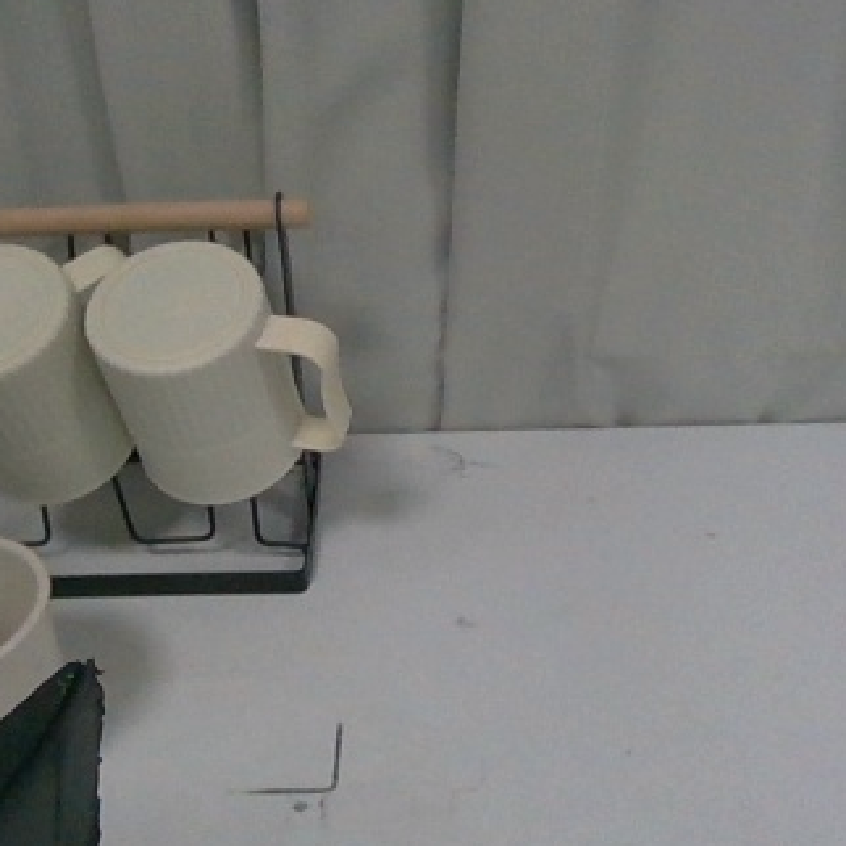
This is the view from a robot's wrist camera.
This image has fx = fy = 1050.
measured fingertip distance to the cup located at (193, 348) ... 33cm
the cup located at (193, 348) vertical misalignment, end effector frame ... down 11cm
